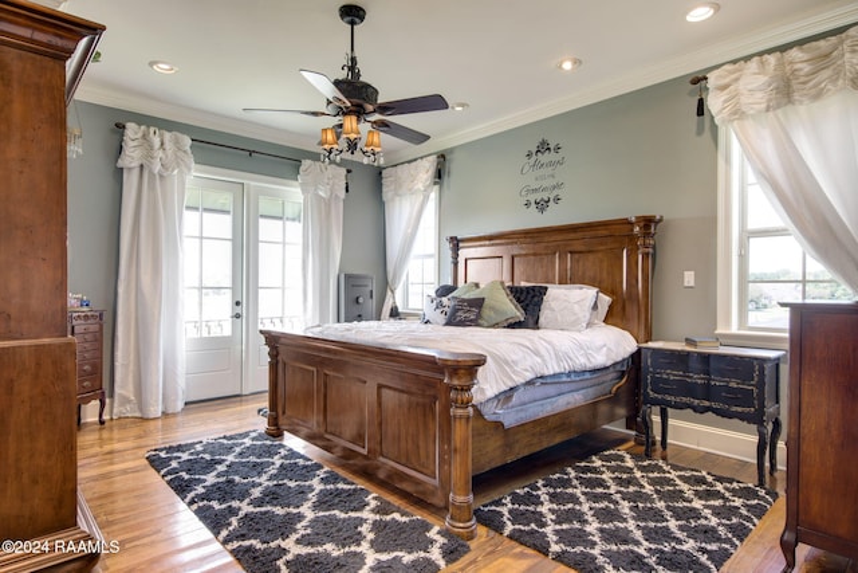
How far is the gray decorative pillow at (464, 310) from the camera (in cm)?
375.4
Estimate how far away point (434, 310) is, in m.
4.035
